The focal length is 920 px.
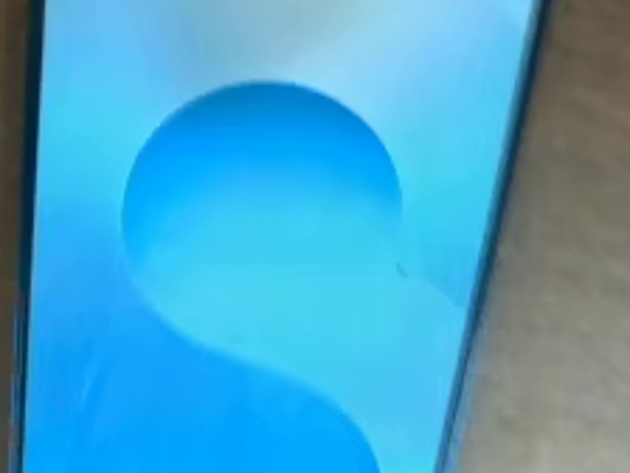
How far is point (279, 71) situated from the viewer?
13.7 cm

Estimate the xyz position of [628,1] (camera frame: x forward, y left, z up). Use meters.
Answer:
(0.150, -0.049, 0.037)

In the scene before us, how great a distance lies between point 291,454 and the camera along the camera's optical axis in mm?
161

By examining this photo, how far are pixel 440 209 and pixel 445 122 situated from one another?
0.014 metres

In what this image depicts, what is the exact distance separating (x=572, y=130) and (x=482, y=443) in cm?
6.0

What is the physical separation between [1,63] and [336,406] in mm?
80

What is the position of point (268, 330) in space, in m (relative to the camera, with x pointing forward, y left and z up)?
(0.152, 0.008, -0.016)

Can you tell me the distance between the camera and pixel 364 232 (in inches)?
5.83

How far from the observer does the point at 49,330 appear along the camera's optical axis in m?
0.148

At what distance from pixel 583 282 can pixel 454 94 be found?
0.046 metres

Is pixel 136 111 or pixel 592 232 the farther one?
pixel 592 232

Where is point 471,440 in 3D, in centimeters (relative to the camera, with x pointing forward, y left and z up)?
(17.4, -2.8, -3.8)

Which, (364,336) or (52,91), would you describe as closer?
(52,91)

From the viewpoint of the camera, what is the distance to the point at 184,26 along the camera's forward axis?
0.435 ft

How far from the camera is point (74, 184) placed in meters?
0.139

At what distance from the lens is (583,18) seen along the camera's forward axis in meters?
0.150

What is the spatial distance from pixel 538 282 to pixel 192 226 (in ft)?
0.205

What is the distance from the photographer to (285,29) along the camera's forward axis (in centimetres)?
13.5

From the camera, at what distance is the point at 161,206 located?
0.142m

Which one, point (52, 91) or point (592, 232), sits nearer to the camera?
point (52, 91)

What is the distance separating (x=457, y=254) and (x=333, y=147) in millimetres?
28
